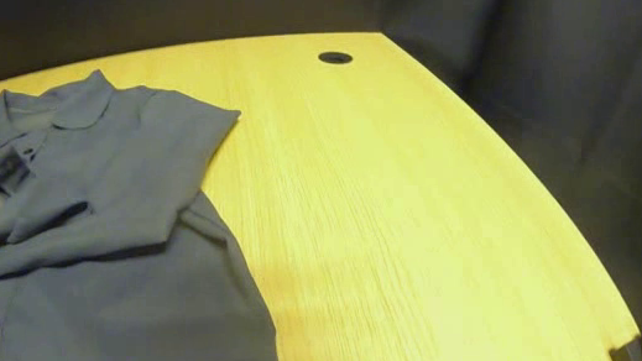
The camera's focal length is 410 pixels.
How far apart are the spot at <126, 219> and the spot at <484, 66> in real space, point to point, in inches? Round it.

28 in.

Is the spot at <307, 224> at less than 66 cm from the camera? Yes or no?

Yes.

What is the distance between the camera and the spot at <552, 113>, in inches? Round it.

23 in.

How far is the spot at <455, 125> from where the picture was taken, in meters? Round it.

0.48 m.

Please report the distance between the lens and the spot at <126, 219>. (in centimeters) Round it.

28 cm.

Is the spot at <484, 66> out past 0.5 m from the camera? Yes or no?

Yes.

